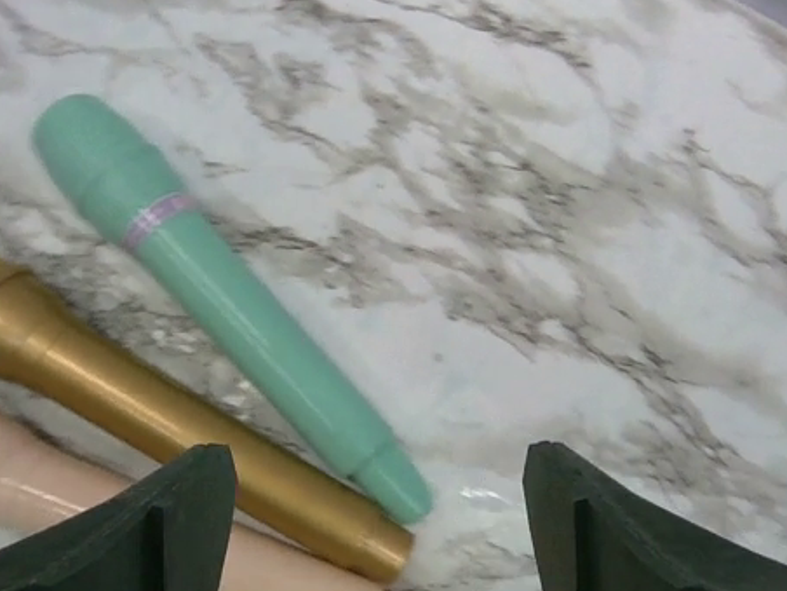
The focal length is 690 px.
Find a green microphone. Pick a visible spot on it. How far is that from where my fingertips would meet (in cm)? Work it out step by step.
Where the fingertips would meet: at (378, 460), depth ≈ 14.9 cm
Green microphone: at (114, 175), depth ≈ 28.3 cm
Ahead = object depth - fingertip depth = 28.3 - 14.9 = 13.4 cm
Right of the fingertips ≈ -11.6 cm
Down from the fingertips ≈ -10.1 cm
Straight-line distance = √(ahead² + right² + down²) = √(13.4² + (-11.6)² + (-10.1)²) = 20.4 cm
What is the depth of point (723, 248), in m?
0.352
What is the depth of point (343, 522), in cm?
28.8
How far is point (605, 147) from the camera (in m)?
0.353
